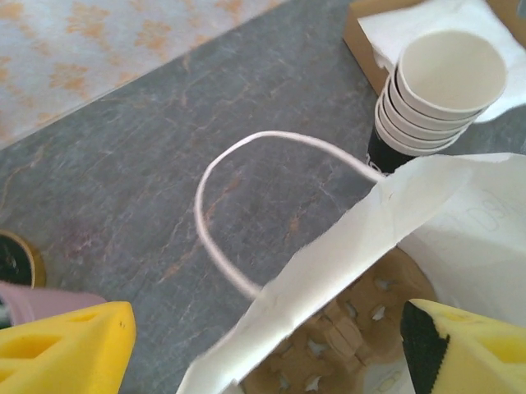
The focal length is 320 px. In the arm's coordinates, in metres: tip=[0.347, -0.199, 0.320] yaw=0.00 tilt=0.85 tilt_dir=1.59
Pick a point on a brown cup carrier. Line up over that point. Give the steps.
Brown cup carrier: pixel (325, 357)
Where the gripper would land: (267, 321)
Gap right in the picture: about 0.056 m
Gap up in the picture: about -0.030 m
Picture right, in the arm's axes = (cos(yaw), sin(yaw)) = (cos(0.00), sin(0.00)) = (1.000, 0.000)
Picture up, in the arm's axes = (-sin(yaw), cos(yaw)) = (0.000, 1.000)
Move = gap right * picture right + gap up * picture up = 0.056 * (1.000, 0.000) + (-0.030) * (0.000, 1.000) = (0.056, -0.030) m
Target = tip + move = (0.347, -0.199) + (0.056, -0.030) = (0.403, -0.229) m
Length of the move = sqrt(0.056^2 + (-0.030)^2) = 0.064 m
Lined up already (within 0.02 m)? 0.064 >= 0.02, so no
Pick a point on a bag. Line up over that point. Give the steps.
Bag: pixel (452, 211)
Where the gripper would land: (267, 321)
Gap right in the picture: about 0.128 m
Gap up in the picture: about 0.073 m
Picture right, in the arm's axes = (cos(yaw), sin(yaw)) = (cos(0.00), sin(0.00)) = (1.000, 0.000)
Picture up, in the arm's axes = (-sin(yaw), cos(yaw)) = (0.000, 1.000)
Move = gap right * picture right + gap up * picture up = 0.128 * (1.000, 0.000) + 0.073 * (0.000, 1.000) = (0.128, 0.073) m
Target = tip + move = (0.347, -0.199) + (0.128, 0.073) = (0.475, -0.126) m
Length of the move = sqrt(0.128^2 + 0.073^2) = 0.147 m
Lined up already (within 0.02 m)? 0.147 >= 0.02, so no
